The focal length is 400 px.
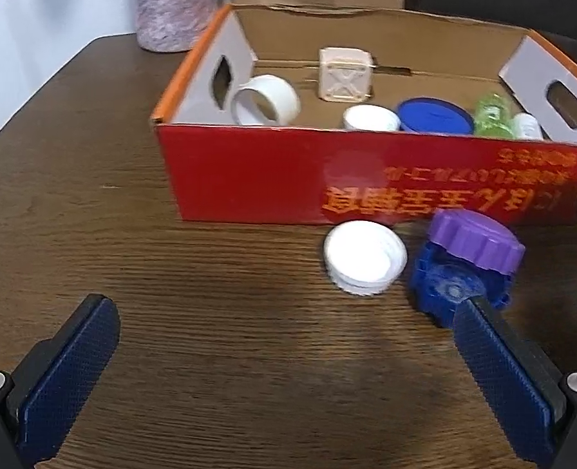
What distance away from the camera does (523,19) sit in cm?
34.8

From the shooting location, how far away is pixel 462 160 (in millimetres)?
189

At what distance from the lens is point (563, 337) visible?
17.4 centimetres

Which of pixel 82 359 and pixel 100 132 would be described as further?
pixel 100 132

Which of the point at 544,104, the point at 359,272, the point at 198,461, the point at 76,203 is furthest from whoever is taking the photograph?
the point at 544,104

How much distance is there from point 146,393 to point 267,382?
55mm

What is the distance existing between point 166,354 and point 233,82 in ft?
0.72

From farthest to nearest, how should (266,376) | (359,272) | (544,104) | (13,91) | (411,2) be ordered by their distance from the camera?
(13,91), (411,2), (544,104), (359,272), (266,376)

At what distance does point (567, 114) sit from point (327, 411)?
30.7 centimetres

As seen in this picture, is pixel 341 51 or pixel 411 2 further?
pixel 411 2

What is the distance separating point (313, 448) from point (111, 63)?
17.35 inches

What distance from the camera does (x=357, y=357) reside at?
17.7cm

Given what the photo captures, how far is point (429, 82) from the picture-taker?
1.187 feet

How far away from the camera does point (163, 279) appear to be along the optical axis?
0.676 feet

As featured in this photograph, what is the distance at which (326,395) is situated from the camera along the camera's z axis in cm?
16.5

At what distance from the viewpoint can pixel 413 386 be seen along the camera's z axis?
0.17 metres

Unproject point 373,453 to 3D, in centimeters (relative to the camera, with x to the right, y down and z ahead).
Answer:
(3.5, 9.3, 14.6)

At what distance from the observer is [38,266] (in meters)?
0.21

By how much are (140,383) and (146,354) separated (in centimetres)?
1.6

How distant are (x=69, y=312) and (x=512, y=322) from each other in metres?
0.24

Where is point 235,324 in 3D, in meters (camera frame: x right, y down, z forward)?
(-0.026, 0.044, 0.190)

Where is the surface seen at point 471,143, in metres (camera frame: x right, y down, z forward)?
(0.092, -0.043, 0.180)

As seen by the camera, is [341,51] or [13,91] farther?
[13,91]
